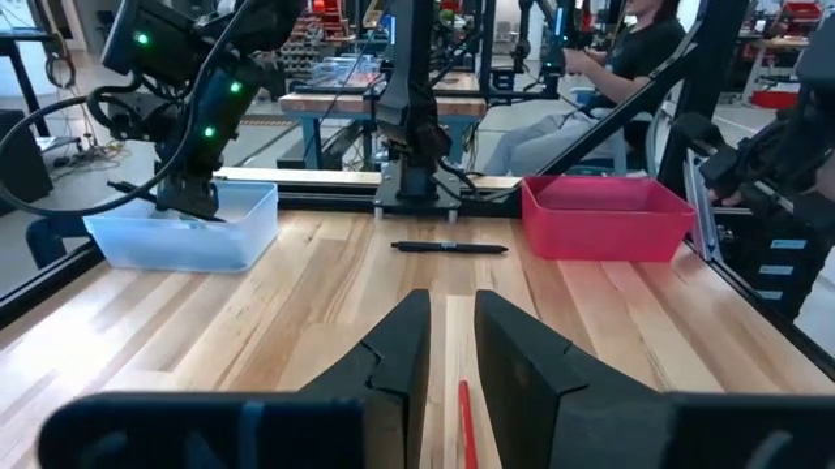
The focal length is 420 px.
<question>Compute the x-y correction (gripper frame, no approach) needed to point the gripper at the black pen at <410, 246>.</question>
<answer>left: 0.024 m / down: 0.138 m</answer>
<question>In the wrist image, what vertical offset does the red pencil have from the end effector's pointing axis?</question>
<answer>down: 0.176 m</answer>
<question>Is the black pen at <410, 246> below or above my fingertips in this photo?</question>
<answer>above</answer>
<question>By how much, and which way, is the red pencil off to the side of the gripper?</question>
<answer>right: 0.023 m</answer>
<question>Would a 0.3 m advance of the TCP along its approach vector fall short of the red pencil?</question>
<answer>no</answer>
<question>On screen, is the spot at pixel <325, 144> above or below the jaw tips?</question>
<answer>above</answer>
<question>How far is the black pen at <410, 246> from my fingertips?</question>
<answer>roughly 0.426 m</answer>
